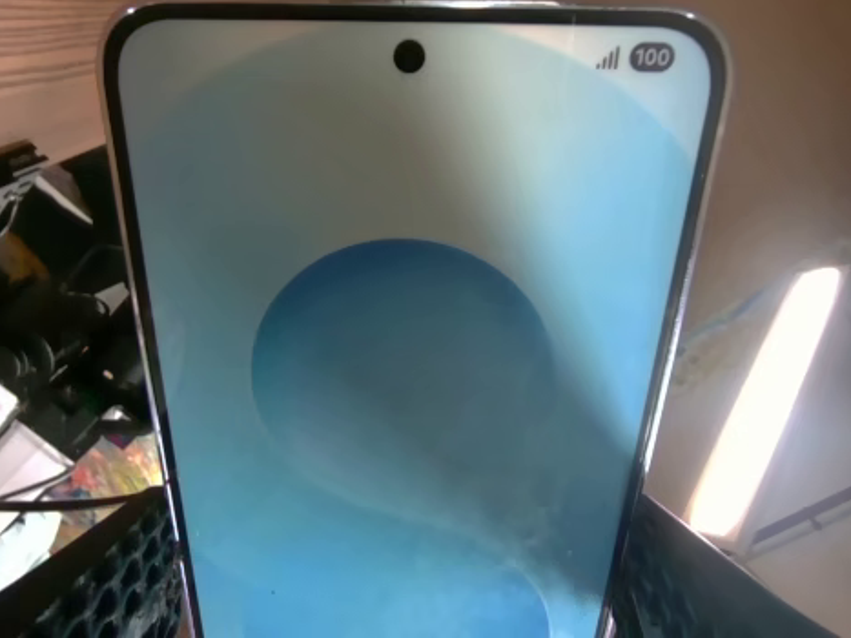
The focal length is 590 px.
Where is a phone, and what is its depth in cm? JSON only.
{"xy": [412, 166], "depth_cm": 6.9}
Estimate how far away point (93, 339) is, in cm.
43.9
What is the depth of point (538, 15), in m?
0.063
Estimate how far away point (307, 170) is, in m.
0.069
